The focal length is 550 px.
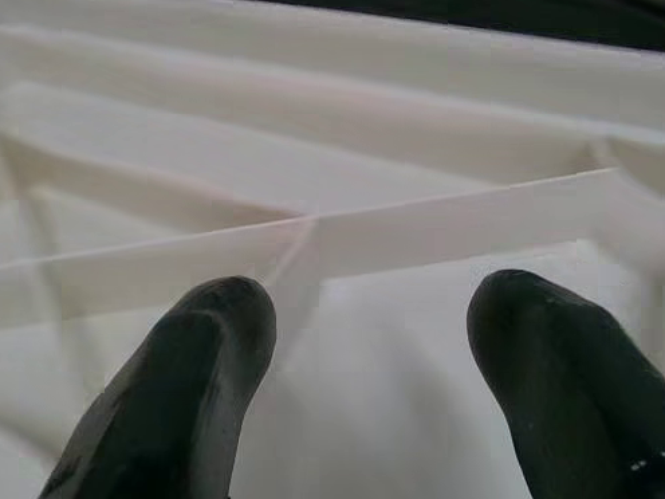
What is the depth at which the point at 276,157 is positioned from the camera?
0.741ft

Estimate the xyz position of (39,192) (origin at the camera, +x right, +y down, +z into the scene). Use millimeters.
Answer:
(-121, -24, 224)

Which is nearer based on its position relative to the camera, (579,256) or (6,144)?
(579,256)

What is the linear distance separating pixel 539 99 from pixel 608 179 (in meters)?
0.054

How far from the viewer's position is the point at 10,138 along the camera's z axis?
0.769 feet

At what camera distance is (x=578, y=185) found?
0.179m

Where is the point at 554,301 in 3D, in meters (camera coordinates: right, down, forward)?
(0.033, 0.008, 0.081)

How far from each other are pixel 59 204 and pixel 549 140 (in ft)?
0.626

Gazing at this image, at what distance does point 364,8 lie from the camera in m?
0.301

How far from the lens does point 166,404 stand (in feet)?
0.201

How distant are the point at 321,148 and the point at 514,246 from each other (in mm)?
92

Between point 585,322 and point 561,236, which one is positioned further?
point 561,236

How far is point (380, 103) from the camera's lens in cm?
22.6

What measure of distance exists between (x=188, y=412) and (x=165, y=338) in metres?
0.013

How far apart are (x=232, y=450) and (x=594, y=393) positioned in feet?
0.159

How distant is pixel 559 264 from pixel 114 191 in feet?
0.541

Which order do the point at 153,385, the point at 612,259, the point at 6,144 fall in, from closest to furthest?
the point at 153,385 → the point at 612,259 → the point at 6,144

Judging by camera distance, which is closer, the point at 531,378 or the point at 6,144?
the point at 531,378

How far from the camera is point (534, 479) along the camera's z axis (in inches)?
3.06

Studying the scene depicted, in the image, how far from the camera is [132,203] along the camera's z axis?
210 millimetres

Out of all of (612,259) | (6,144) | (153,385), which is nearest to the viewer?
(153,385)

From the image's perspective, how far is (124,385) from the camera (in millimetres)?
64

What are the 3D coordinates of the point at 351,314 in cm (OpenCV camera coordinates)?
(0.6, 2.0, 16.4)
